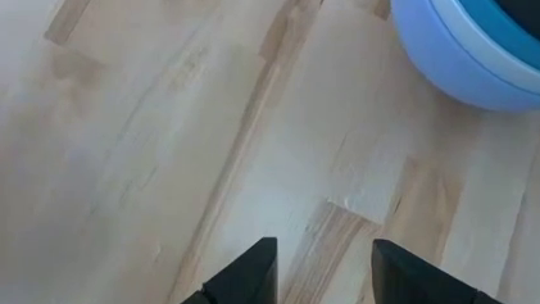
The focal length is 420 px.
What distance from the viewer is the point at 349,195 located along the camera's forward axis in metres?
0.25

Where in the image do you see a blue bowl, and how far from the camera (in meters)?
(477, 59), 0.184 meters

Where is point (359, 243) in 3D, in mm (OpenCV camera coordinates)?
(53, 54, 240)

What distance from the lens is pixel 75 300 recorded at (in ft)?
0.67

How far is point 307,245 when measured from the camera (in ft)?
0.77

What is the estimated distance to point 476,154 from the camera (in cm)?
26.9

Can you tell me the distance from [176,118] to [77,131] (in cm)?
5.2

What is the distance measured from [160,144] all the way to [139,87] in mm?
34

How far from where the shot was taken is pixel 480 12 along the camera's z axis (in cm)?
17.1

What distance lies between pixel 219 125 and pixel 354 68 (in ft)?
0.31

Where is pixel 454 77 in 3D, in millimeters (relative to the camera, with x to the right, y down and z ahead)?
(91, -36, 203)

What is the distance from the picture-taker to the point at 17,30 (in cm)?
23.3

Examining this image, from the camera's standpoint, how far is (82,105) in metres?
0.23

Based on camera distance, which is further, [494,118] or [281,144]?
[494,118]

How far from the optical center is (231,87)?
0.25 m

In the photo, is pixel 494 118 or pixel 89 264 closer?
pixel 89 264

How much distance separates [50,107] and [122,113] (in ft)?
0.12

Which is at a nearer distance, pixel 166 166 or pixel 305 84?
pixel 166 166
